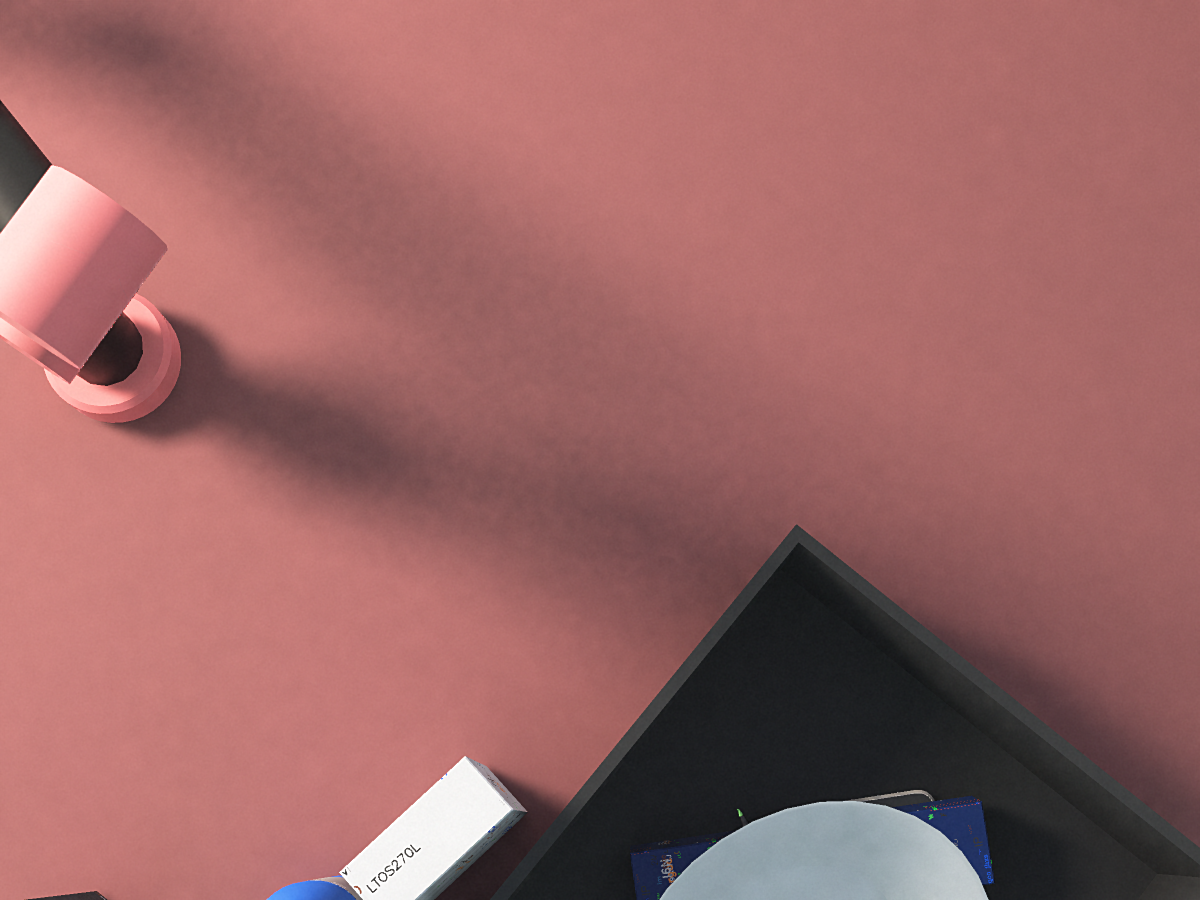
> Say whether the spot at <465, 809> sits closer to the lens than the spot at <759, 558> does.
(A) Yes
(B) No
(A)
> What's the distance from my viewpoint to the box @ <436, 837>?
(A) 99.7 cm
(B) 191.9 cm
(A)
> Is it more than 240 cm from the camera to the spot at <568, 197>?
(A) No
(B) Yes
(A)
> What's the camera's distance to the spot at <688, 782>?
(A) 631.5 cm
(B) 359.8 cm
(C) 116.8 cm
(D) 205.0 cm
(C)
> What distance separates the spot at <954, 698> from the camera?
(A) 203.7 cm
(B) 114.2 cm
(B)
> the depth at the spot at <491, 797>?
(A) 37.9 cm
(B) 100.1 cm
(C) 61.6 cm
(B)
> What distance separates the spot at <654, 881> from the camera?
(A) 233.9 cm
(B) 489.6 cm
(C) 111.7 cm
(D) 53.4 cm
(C)
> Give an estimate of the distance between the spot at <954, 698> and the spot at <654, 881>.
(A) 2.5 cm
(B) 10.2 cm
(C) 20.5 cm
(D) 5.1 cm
(C)
